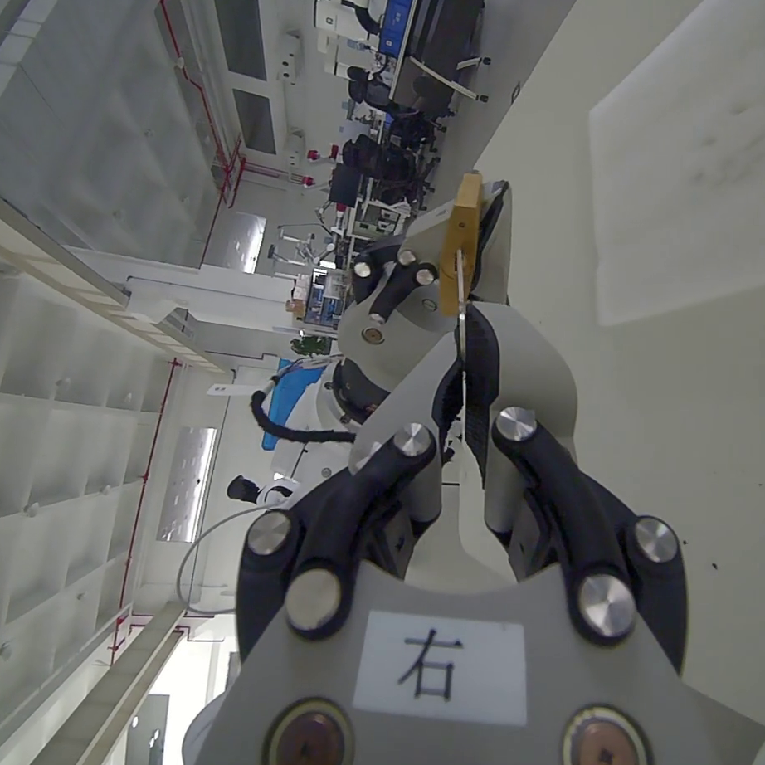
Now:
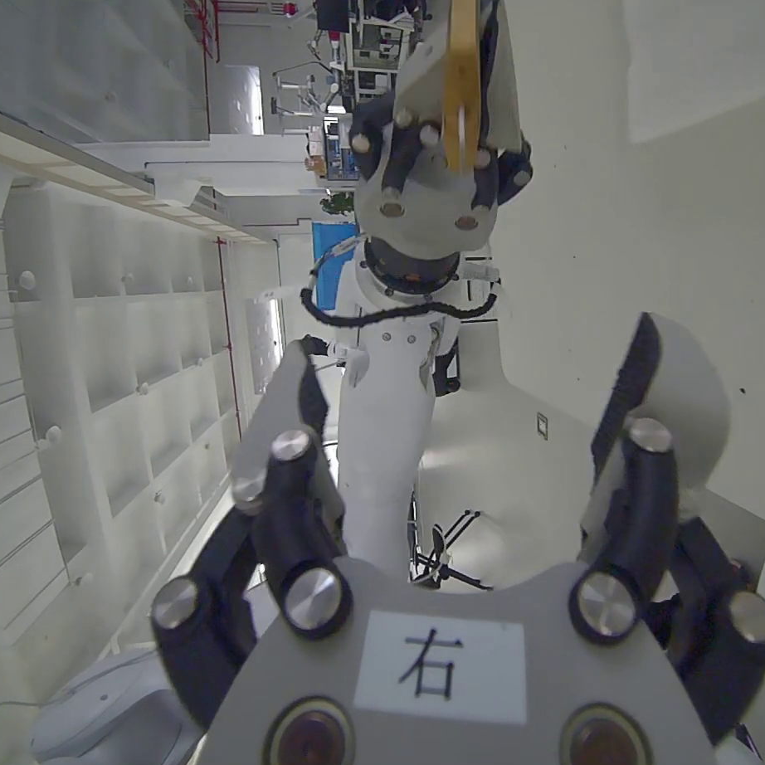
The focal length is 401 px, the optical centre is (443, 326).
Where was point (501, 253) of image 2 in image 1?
hidden
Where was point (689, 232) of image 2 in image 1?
[657, 407]
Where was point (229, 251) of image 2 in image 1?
[181, 374]
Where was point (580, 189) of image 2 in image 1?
hidden
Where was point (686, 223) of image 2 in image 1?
[655, 399]
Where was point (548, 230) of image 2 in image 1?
hidden
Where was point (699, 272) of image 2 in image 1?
[670, 446]
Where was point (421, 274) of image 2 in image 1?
moved
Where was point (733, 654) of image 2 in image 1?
on the gripper
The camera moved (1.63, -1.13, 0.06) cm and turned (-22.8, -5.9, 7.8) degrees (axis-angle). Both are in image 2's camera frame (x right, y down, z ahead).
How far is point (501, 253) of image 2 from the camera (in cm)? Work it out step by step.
In image 1: hidden, so can't triangulate
Estimated depth ~ 53.4 cm
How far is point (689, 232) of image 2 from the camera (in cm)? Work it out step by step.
In image 1: (657, 407)
Lens distortion: small
Without the rotation = (657, 407) rotated by (22.8, 5.9, -7.8) degrees = (716, 210)
Disparity in x = 716 - 689 = 27 px
Pixels from centre = 716 - 443 = 273 px
Depth = (focal length * move right - pixels from centre * move ahead) / disparity = (401 * 1.63 - 273 * 0.06) / 27 = (653.63 - 16.38) / 27 = 637.25 / 27 = 23.6 cm
